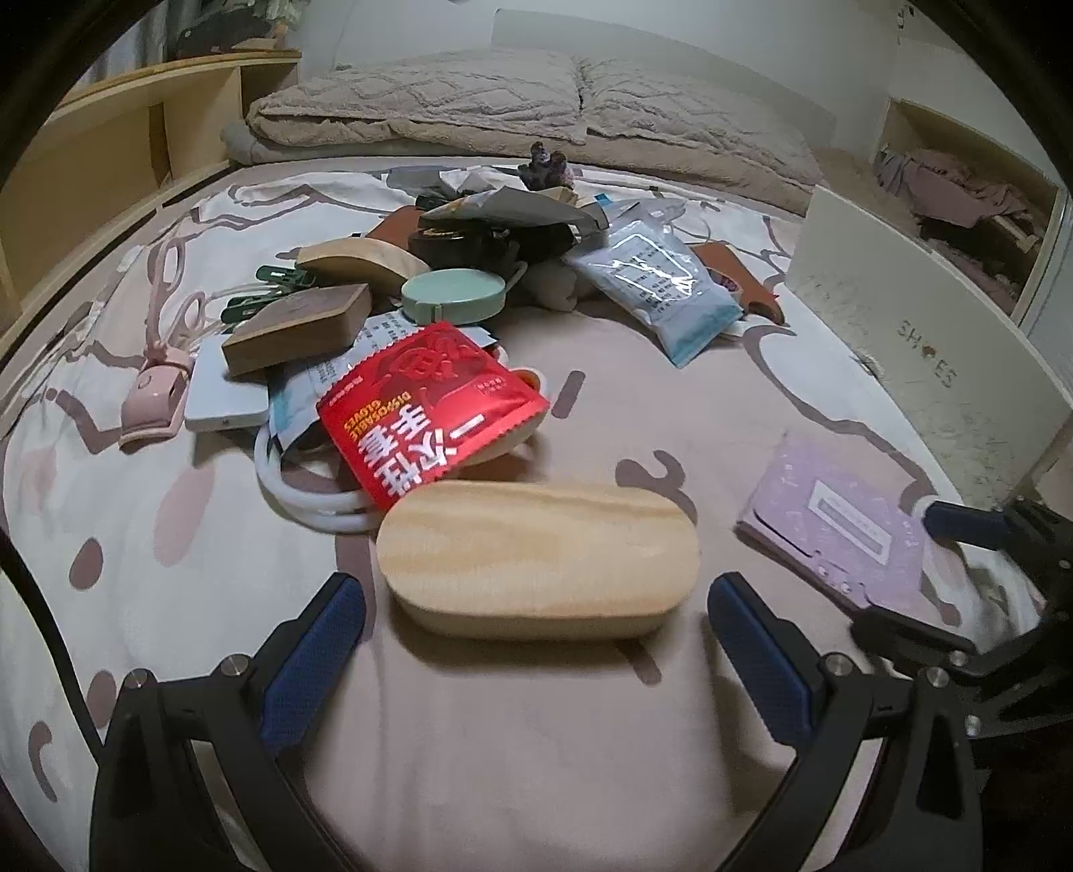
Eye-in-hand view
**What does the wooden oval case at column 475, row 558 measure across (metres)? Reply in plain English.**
About 0.041 m, judging by the image.

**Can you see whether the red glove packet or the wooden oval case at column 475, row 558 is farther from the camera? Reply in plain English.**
The farther one is the red glove packet.

